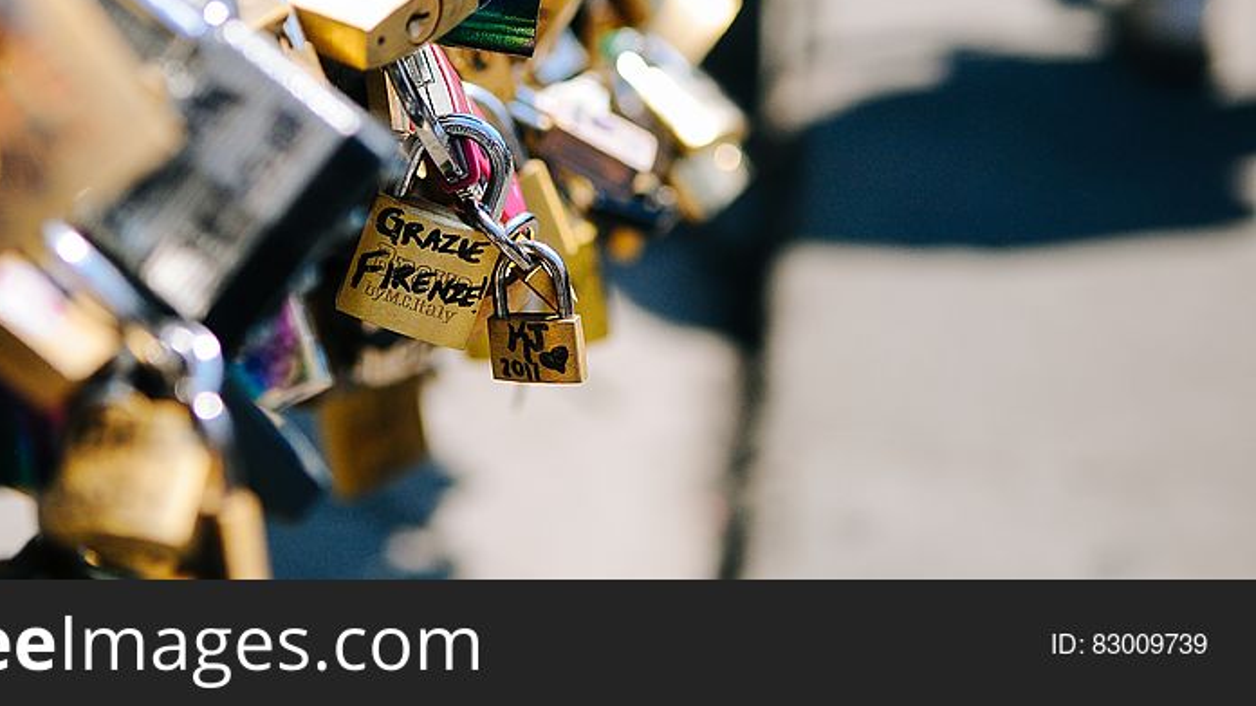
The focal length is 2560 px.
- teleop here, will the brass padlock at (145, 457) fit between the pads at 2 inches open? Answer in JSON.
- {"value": true}
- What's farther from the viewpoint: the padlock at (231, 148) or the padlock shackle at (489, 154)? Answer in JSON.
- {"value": "padlock shackle"}
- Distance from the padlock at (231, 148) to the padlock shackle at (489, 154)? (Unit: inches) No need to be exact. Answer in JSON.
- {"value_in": 4}
